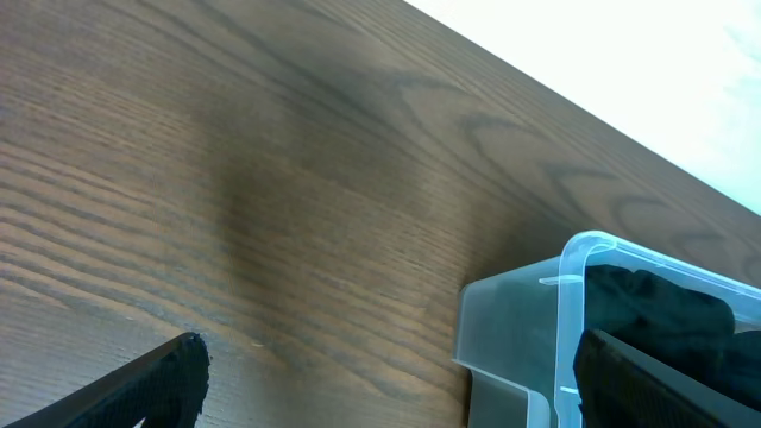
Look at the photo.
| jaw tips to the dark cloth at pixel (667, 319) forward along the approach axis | 13 centimetres. |
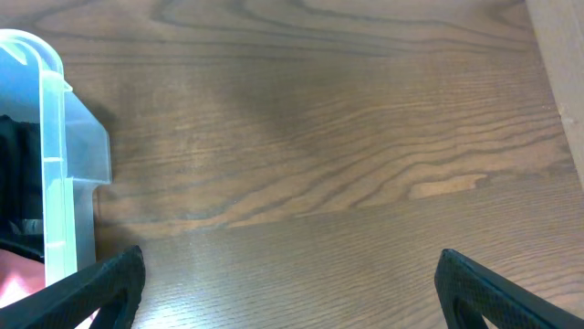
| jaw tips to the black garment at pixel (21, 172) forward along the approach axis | 18 centimetres. |
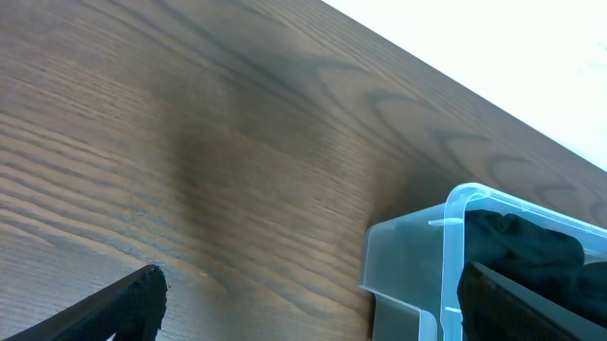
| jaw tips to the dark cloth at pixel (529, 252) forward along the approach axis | 13 centimetres. |
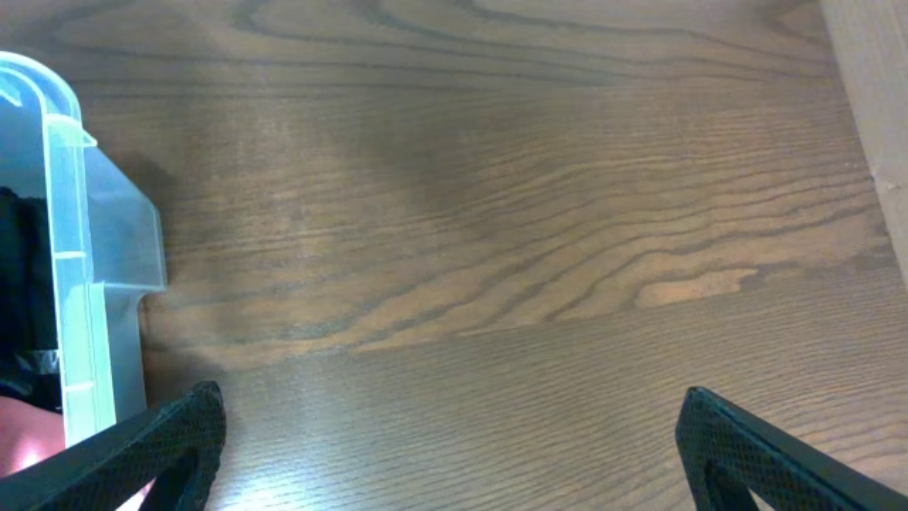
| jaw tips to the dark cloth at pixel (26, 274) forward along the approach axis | 18 centimetres. |
